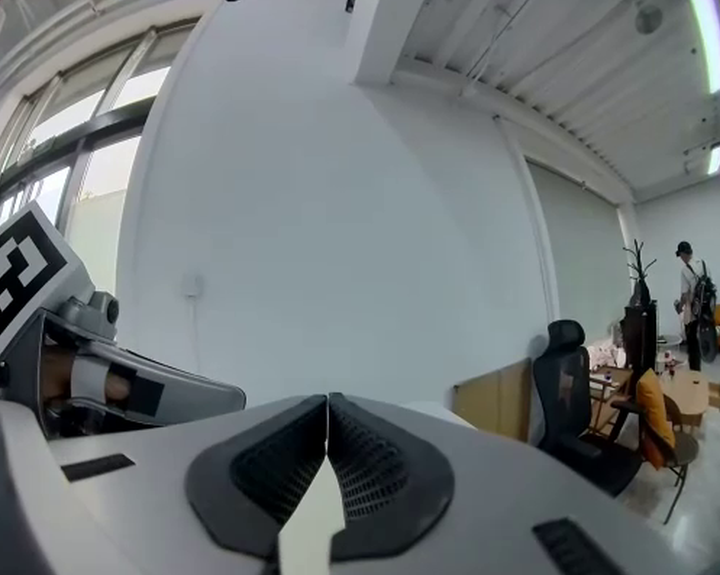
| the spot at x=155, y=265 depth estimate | 0.64 metres |
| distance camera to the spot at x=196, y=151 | 0.73 metres |
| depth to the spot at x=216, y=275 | 0.71 metres |
